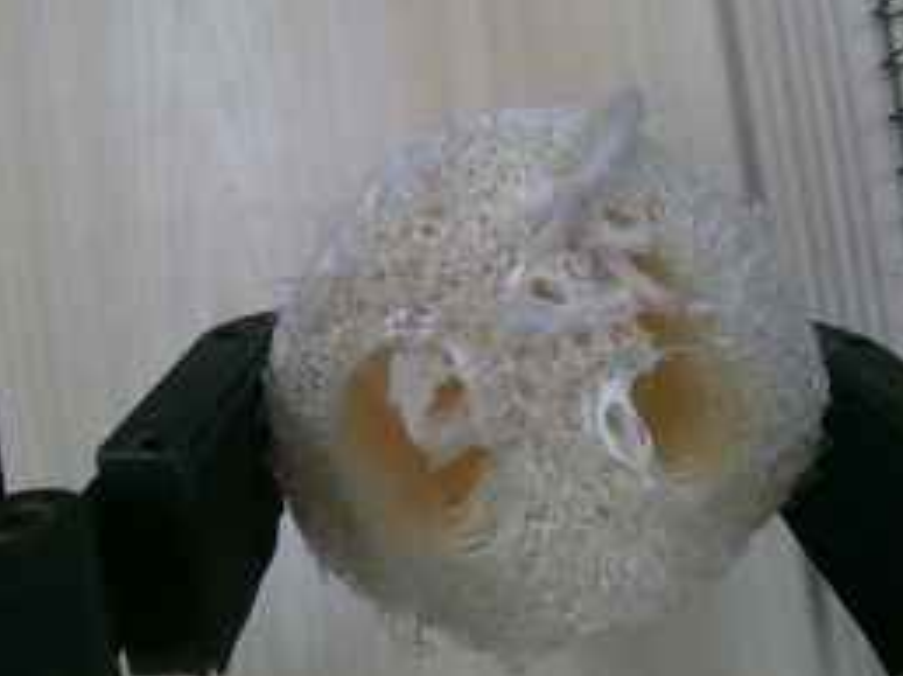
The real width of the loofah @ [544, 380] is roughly 5.3 centimetres.
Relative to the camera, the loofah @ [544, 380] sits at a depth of 7.2 centimetres.
